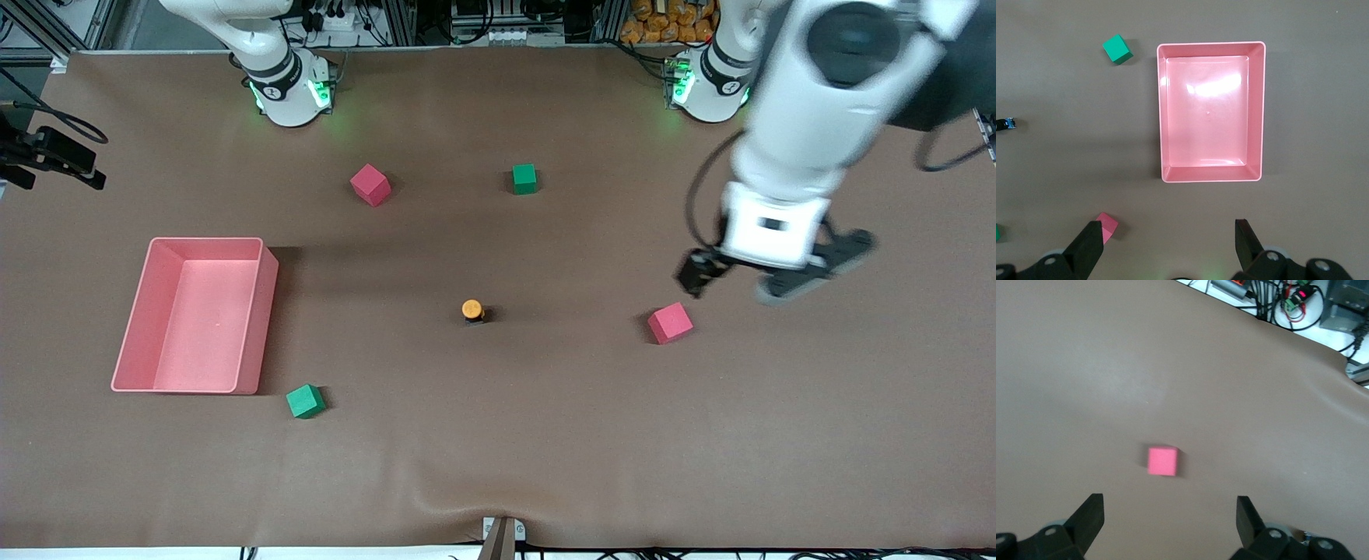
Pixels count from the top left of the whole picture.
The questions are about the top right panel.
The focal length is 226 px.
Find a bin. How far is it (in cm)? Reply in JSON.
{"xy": [1162, 117], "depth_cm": 54.6}
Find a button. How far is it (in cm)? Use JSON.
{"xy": [1004, 124], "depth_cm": 60.5}
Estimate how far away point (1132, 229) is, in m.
0.68
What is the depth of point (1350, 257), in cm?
68.5
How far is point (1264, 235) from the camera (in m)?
0.68
